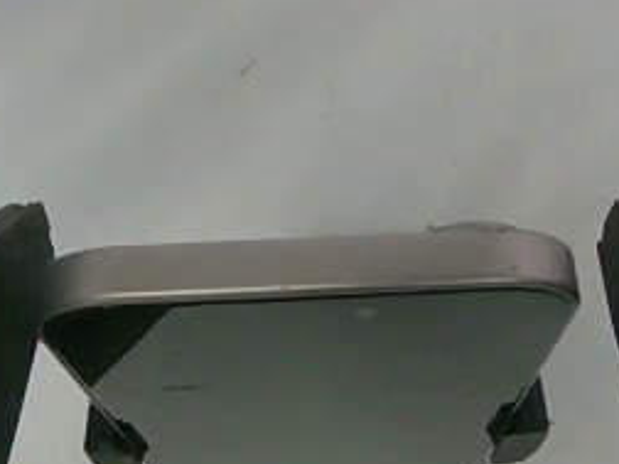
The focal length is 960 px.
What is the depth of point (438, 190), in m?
0.402
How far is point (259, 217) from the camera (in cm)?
40.1
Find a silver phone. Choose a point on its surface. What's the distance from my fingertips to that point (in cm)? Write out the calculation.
Where the fingertips would meet: at (322, 223), depth ≈ 14.9 cm
Silver phone: at (315, 367), depth ≈ 14.0 cm
Forward = object depth - fingertip depth = 14.0 - 14.9 = -0.9 cm
Right of the fingertips ≈ -0.1 cm
Down from the fingertips ≈ 2.0 cm
Straight-line distance = √(forward² + right² + down²) = √((-0.9)² + (-0.1)² + 2.0²) = 2.2 cm
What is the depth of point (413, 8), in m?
0.426
